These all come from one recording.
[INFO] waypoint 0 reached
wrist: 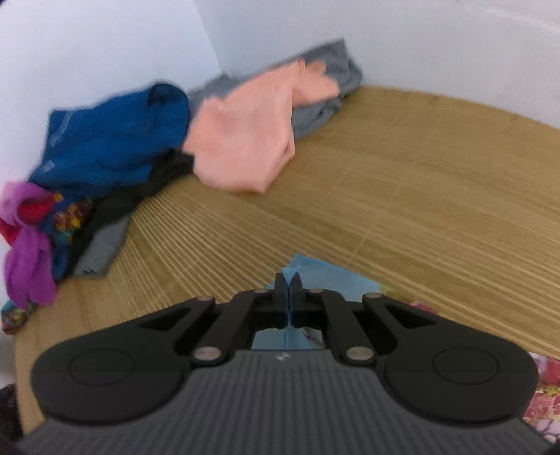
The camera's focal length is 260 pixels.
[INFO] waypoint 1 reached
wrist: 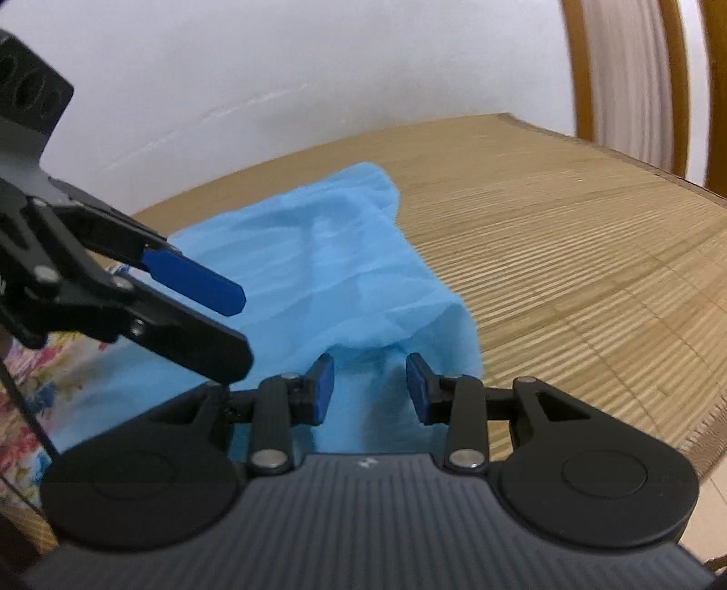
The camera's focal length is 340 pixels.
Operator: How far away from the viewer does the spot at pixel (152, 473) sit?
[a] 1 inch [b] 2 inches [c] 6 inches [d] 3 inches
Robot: b
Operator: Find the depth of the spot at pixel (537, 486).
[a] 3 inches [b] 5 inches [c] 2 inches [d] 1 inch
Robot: c
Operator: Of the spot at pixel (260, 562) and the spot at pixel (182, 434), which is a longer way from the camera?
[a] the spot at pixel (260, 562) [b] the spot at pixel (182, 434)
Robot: b
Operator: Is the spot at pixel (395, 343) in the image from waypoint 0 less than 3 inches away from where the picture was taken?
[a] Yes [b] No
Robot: a
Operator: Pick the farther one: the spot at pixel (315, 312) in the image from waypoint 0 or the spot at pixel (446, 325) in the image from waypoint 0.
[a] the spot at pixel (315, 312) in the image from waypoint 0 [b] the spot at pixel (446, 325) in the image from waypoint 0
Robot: a
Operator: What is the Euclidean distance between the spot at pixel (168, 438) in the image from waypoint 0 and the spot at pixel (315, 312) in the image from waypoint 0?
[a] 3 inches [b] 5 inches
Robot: a
